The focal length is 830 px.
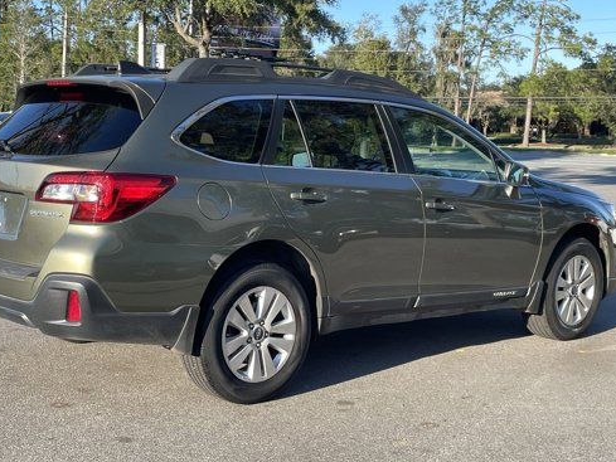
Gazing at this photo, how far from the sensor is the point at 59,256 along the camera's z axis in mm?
4189

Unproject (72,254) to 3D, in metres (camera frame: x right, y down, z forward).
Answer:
(-1.18, 0.12, 4.15)

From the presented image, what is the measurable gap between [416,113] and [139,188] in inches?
90.8

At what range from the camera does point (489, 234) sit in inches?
232

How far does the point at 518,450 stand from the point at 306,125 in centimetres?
222

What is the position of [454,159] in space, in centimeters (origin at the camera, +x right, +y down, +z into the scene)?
(103, -51, 597)

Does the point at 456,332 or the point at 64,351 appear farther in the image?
the point at 456,332

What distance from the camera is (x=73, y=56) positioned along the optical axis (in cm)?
6806

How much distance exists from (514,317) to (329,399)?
10.2ft

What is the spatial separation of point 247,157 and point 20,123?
1429 millimetres

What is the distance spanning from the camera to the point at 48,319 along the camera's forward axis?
421 cm

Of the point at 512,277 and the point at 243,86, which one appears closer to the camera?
the point at 243,86

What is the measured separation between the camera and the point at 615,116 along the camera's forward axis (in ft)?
262

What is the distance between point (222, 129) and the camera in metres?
4.70

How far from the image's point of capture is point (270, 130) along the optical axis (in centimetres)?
491

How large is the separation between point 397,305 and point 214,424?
157 centimetres

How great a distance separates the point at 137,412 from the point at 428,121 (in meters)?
2.82

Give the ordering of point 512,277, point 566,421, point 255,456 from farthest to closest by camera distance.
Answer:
1. point 512,277
2. point 566,421
3. point 255,456

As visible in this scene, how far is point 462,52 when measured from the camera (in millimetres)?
80562

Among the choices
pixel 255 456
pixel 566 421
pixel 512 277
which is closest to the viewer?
pixel 255 456

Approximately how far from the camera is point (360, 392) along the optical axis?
5.13m

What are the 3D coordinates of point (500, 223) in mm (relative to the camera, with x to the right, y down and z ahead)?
(1359, -53, 5958)
